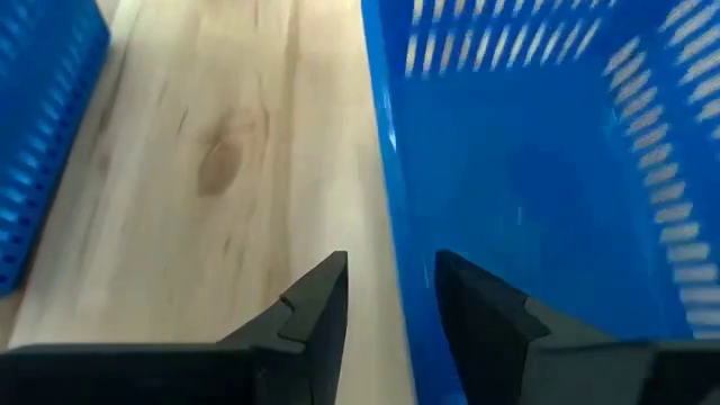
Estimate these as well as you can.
The gripper needs to line up with the blue basket at (53, 32); what side-to-side move does that take?
A: 13.0 cm right
B: 13.0 cm left
B: 13.0 cm left
How much more must the gripper move forward for its fingers to be level with the blue basket at (53, 32)?
A: 1.4 cm
B: 5.7 cm
C: 2.8 cm
B: 5.7 cm
Robot, how far up or down in your own frame do you need to shift to line up with the blue basket at (53, 32)?
A: 7.1 cm up
B: 7.1 cm down
A: 7.1 cm up
